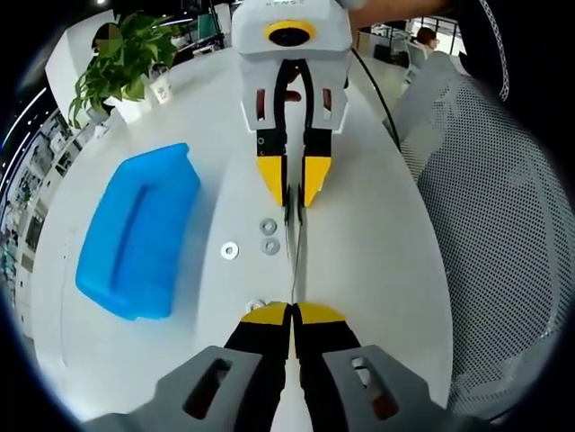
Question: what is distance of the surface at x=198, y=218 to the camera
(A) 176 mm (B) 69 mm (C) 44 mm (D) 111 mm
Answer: (A)

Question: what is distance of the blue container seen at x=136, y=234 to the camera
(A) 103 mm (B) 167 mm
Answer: (B)

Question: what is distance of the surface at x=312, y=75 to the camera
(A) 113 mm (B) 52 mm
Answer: (A)

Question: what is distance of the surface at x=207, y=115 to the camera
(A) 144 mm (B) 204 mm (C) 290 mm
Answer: (C)

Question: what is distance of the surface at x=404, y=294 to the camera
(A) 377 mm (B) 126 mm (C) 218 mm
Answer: (B)

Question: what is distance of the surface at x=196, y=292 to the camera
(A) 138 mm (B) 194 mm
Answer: (A)

